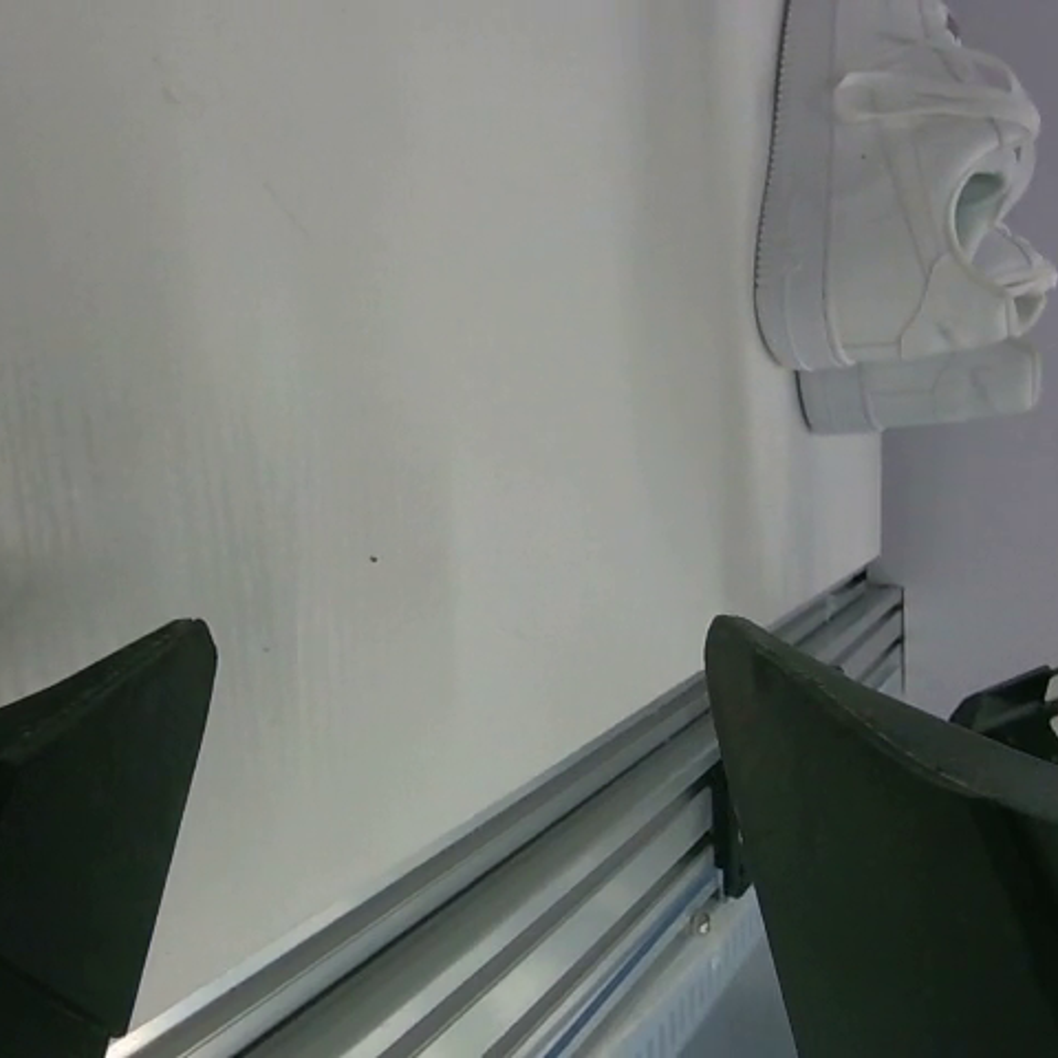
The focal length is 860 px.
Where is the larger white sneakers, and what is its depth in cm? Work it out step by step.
Pixel: (880, 223)
Edge pixels: (761, 217), (1006, 217)
Apparent size = 1006 − 761 = 245 px
Actual size ≈ 12.4 cm
Depth = focal length × actual size ÷ apparent size = 860 × 12.4 ÷ 245 = 43.5 cm
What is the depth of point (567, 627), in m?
0.310
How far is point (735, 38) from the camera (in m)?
0.413
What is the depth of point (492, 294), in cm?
26.8
